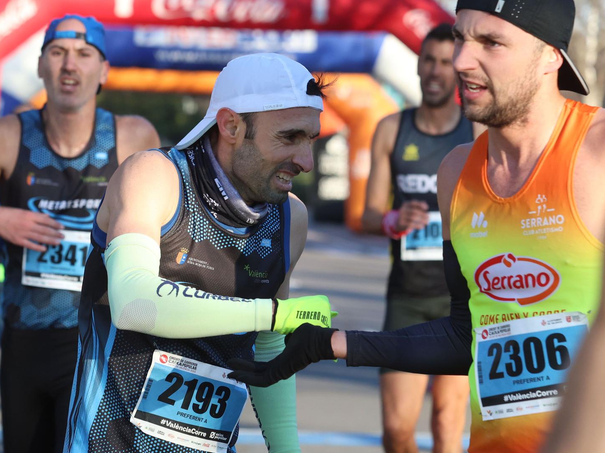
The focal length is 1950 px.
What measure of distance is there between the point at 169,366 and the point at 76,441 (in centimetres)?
29

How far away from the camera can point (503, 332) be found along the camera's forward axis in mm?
4730

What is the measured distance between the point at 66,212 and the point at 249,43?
95.2ft

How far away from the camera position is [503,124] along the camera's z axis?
491 cm

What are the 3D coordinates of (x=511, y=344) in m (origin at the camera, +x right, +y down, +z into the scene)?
(0.50, 0.29, 4.70)

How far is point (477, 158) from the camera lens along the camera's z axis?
5122 millimetres

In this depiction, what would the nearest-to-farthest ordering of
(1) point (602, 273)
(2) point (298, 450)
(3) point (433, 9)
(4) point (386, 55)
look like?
(1) point (602, 273) < (2) point (298, 450) < (3) point (433, 9) < (4) point (386, 55)

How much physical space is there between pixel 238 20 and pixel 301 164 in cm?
2037

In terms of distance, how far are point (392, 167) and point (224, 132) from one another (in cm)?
528

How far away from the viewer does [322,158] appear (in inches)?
2456

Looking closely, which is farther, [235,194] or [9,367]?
[9,367]

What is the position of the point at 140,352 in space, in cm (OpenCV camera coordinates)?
(-39, 31, 473)

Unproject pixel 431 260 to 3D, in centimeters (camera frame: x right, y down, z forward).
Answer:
(65, 17, 983)

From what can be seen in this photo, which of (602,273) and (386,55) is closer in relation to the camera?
(602,273)

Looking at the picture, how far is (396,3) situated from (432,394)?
54.8 ft

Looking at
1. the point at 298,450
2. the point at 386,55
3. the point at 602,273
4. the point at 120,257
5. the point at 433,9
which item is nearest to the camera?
the point at 602,273

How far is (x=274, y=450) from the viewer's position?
17.3ft

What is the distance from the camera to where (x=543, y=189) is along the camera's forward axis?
184 inches

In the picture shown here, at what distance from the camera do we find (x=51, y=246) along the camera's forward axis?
7.66 meters

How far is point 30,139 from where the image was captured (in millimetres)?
7663

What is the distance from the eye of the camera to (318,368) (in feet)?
54.1

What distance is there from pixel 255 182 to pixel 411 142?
5308 mm

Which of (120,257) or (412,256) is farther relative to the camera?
(412,256)
